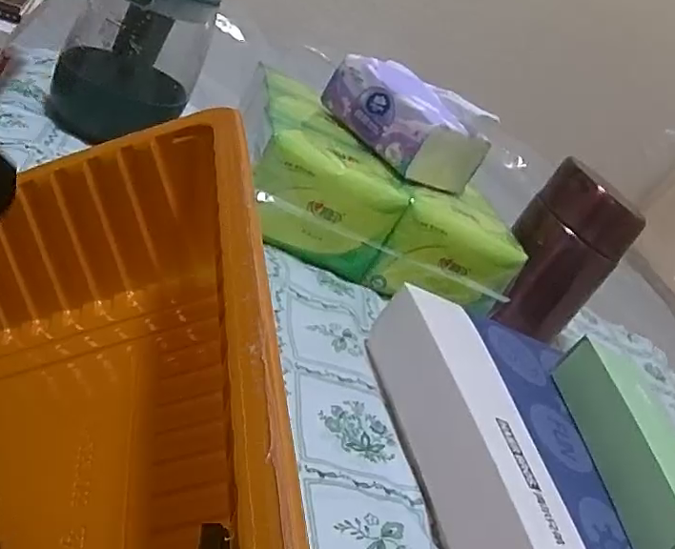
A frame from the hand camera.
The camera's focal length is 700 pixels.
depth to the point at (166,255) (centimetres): 31
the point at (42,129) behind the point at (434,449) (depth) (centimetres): 12
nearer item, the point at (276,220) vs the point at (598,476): point at (598,476)
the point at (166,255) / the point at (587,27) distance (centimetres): 144
